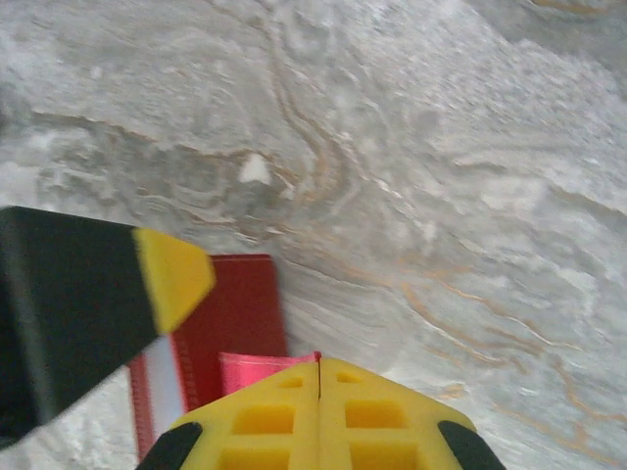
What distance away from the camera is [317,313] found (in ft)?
0.646

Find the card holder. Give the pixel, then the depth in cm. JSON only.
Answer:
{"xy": [236, 312], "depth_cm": 17.2}

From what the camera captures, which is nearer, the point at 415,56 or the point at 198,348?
the point at 198,348

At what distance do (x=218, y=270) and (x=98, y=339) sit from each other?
66 mm

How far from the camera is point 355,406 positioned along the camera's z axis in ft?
0.234

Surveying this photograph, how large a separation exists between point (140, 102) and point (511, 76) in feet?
0.774

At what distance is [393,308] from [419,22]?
139 mm

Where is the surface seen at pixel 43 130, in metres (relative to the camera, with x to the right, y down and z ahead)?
(-0.231, -0.089, 0.323)

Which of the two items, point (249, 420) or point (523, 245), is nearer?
point (249, 420)

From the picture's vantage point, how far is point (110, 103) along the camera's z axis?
0.935 feet

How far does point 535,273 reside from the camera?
0.508ft

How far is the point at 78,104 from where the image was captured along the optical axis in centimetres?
30.3

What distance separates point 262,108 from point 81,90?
0.180m

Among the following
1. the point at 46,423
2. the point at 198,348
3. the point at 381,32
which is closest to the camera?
the point at 46,423

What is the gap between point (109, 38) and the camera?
292 mm

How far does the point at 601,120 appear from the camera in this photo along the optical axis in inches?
5.85

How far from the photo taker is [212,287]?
163 millimetres

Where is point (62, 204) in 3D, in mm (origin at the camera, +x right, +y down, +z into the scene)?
(-202, -25, 303)
